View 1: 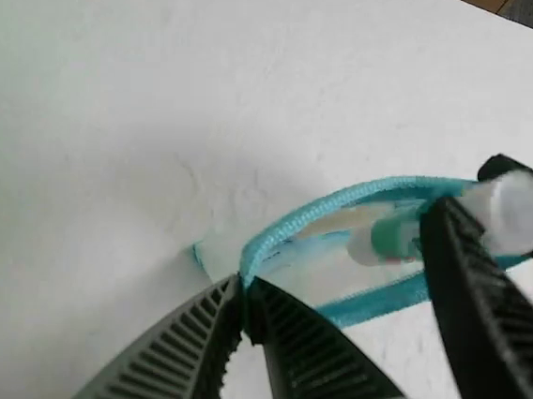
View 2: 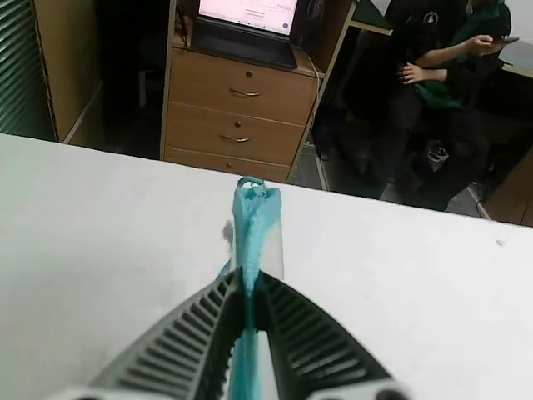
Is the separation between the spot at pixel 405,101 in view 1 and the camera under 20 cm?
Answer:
No
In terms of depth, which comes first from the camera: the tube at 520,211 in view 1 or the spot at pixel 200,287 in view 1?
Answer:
tube at 520,211 in view 1
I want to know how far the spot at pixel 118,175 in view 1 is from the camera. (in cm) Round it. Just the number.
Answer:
34
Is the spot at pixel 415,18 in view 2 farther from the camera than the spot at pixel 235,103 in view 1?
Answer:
Yes
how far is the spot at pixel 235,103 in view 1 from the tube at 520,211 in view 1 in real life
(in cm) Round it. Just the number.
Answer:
30
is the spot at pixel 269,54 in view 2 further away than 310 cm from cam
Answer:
No
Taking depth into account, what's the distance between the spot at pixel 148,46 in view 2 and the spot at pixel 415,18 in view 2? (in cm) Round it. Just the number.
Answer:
114
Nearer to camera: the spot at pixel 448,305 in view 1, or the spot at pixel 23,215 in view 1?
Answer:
spot at pixel 448,305 in view 1
